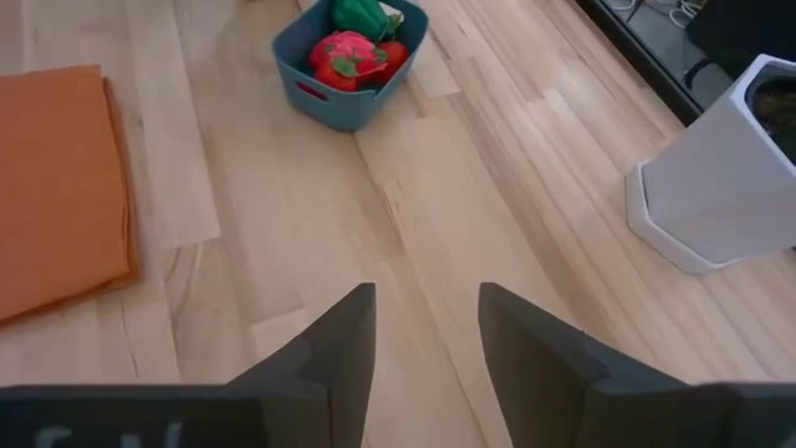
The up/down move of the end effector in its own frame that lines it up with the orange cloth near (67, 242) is 5.4 cm down.
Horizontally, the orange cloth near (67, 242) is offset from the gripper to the left.
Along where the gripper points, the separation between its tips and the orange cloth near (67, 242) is 16.7 cm.
